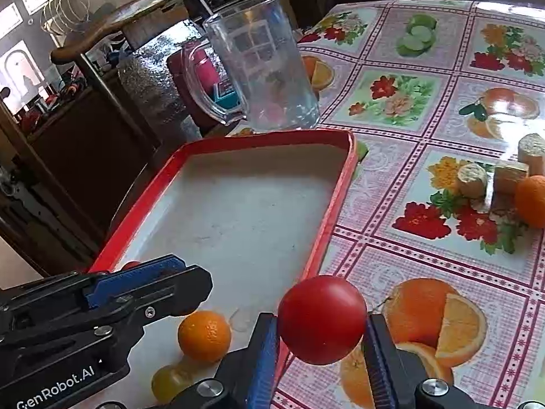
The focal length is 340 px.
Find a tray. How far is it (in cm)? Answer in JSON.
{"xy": [255, 204], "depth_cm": 29.4}
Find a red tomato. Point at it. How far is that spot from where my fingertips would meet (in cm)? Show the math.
Where the fingertips would meet: pixel (321, 328), depth ≈ 12.9 cm
Red tomato: pixel (320, 317), depth ≈ 11.2 cm
Ahead = object depth - fingertip depth = 11.2 - 12.9 = -1.7 cm
Right of the fingertips ≈ -0.1 cm
Down from the fingertips ≈ -0.9 cm
Total distance = √(ahead² + right² + down²) = √((-1.7)² + (-0.1)² + (-0.9)²) = 1.9 cm
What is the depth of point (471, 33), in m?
0.35
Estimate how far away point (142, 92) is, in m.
0.63
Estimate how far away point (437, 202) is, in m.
0.24
